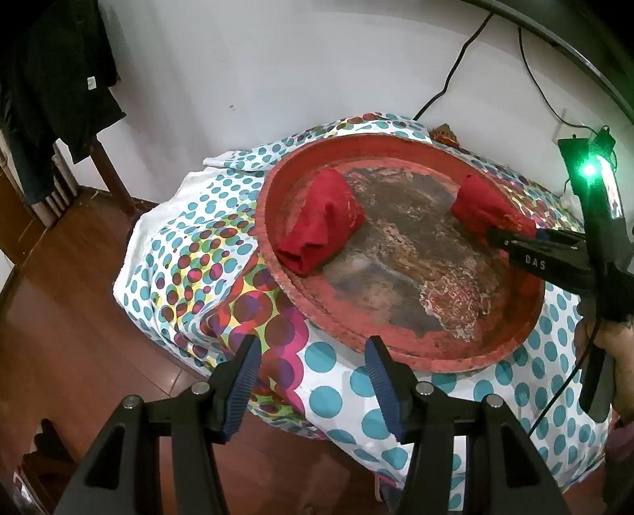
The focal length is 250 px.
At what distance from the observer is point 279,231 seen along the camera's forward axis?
24.9cm

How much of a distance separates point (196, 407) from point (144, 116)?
0.984 m

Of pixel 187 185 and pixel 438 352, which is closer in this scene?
pixel 438 352

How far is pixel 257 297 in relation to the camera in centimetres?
20.6

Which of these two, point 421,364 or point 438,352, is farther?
point 438,352

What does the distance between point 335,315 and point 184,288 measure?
25.5cm

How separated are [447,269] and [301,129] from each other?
0.467m

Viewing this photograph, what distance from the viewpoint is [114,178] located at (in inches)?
24.50

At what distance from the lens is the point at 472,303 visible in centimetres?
20.3

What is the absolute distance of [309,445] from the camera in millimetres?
576

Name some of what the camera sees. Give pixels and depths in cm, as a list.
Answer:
- big red tray [390, 291]: 21.2 cm

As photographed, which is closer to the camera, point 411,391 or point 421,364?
point 411,391

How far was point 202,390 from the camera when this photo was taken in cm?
6.9

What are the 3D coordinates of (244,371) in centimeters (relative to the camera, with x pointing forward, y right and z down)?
(8.7, -2.9, 4.4)

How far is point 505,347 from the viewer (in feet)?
0.455

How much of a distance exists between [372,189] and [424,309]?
16.4 cm

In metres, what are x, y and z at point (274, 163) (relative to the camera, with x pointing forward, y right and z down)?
(0.514, -0.093, -0.209)

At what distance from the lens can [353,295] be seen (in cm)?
20.8
